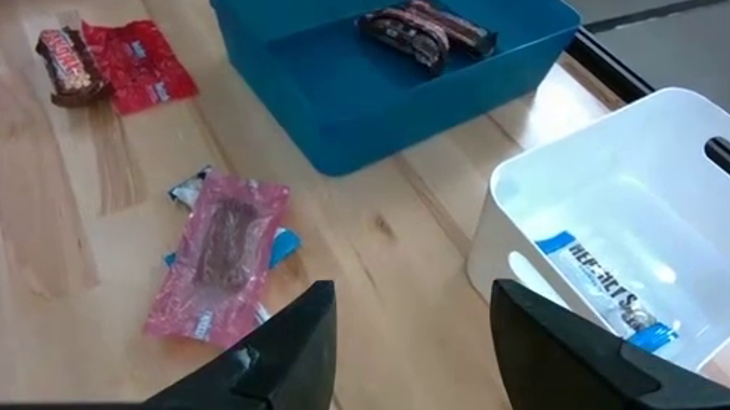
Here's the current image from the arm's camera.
> Range to the surface at [643, 18] (centimetres)? A rough figure will do.
Around 218 centimetres
> Please report the distance between the lens and the surface at [689, 390]. Measure in centimetres. A rough figure will do.
Around 6 centimetres
> what is distance of the surface at [390, 409] to the camera
Measure in centimetres. A rough figure will do.
Around 25 centimetres
> Who's closer to the camera, the surface at [90, 6] or the surface at [40, 112]?
The surface at [40, 112]
> Give the depth of the surface at [142, 114] relative to the camera. Measure in centimetres. A rough figure will do.
Around 37 centimetres
> Estimate depth: the surface at [236, 360]. Measure in centimetres. A rough figure will do.
Around 7 centimetres
